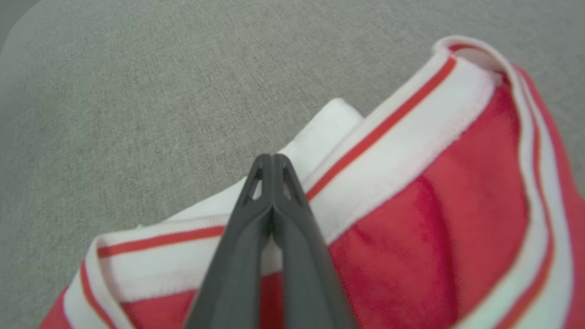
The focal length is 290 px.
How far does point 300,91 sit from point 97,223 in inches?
4.64

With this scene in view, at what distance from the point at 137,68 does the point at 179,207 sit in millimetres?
105

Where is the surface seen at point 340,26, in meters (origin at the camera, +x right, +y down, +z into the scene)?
(0.031, -0.088, 0.180)

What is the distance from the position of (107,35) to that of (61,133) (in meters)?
0.085

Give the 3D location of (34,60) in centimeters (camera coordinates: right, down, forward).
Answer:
(-19.2, -7.7, 19.2)

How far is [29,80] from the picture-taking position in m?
0.183

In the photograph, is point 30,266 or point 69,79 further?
point 69,79

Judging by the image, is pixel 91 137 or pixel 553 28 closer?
pixel 91 137

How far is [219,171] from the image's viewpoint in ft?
0.433

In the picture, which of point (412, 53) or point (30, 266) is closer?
point (30, 266)

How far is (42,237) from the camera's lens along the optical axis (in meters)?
0.129

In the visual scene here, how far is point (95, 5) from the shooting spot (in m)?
0.220

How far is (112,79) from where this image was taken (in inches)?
6.70

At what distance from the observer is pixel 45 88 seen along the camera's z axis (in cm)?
17.6

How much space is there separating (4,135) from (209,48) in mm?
139

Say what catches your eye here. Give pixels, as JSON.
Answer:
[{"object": "garment", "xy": [428, 220]}]

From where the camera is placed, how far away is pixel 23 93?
177 mm

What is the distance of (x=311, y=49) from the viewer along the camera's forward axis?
0.556 feet
